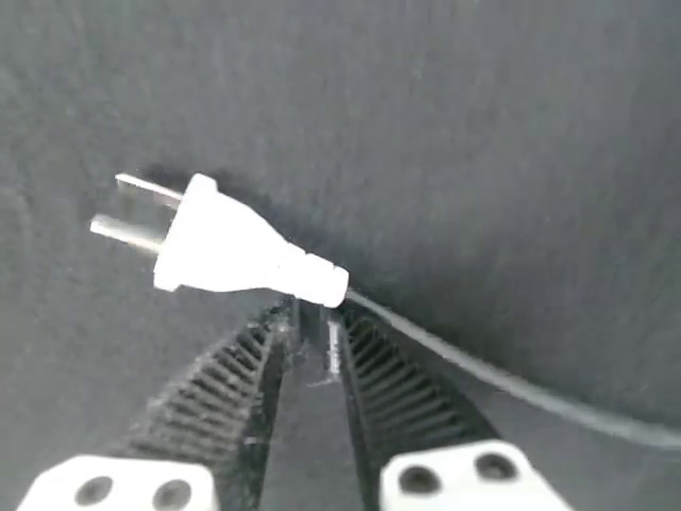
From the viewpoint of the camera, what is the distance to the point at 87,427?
0.139 meters

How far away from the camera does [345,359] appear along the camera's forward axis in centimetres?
11.1

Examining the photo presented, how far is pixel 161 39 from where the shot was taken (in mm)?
98

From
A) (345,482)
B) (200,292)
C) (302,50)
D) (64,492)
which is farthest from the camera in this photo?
(345,482)

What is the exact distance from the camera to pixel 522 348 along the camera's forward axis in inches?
4.96

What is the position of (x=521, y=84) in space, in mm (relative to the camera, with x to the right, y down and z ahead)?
(39, -34, 101)

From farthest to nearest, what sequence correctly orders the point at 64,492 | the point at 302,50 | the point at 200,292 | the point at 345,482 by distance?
the point at 345,482, the point at 200,292, the point at 302,50, the point at 64,492

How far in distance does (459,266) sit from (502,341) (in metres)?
0.025

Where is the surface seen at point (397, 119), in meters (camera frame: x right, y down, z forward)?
(0.014, -0.028, 0.104)

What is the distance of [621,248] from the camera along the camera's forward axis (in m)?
0.115

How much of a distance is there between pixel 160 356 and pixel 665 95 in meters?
0.134

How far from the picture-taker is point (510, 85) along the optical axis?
0.101 metres

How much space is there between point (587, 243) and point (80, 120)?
0.387 feet

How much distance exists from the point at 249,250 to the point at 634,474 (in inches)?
5.16

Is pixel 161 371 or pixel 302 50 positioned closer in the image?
pixel 302 50

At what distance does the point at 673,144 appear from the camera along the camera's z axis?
0.105 metres

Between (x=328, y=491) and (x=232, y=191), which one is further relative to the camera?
(x=328, y=491)

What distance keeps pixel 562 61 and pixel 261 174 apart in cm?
6.7

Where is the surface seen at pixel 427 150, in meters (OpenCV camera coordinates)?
(0.020, -0.021, 0.106)

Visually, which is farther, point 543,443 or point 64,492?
point 543,443

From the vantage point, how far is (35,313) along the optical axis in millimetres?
125

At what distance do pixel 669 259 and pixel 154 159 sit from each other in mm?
122

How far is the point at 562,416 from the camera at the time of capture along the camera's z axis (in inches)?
5.30
